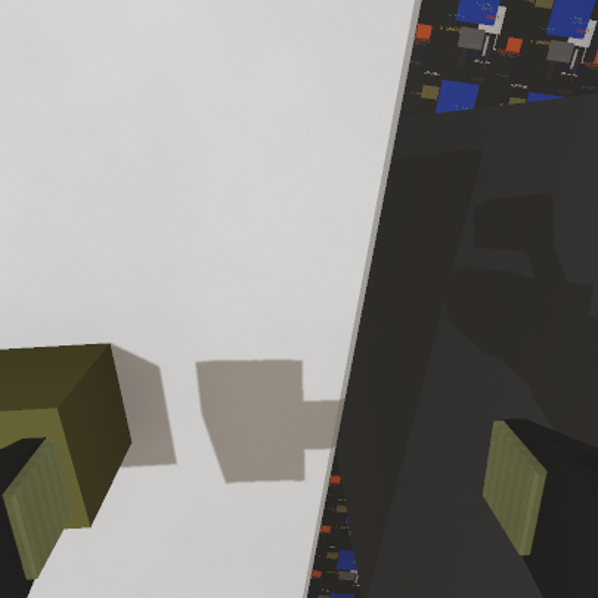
how far apart the cube at (x=31, y=406) and the spot at pixel (x=393, y=344)
Use mm.
751 millimetres.
How far does the camera sit from the cube at (x=31, y=406)? Use mm.
102 millimetres.
distance camera the spot at pixel (x=359, y=226)
Use mm.
125 millimetres.
What depth does the camera see the spot at pixel (x=502, y=73) at? Use mm.
965 millimetres.
Which of these is closer to the viewer: the spot at pixel (x=186, y=381) or the spot at pixel (x=267, y=87)?
The spot at pixel (x=267, y=87).
depth of the spot at pixel (x=127, y=504)
Use mm.
152 millimetres.
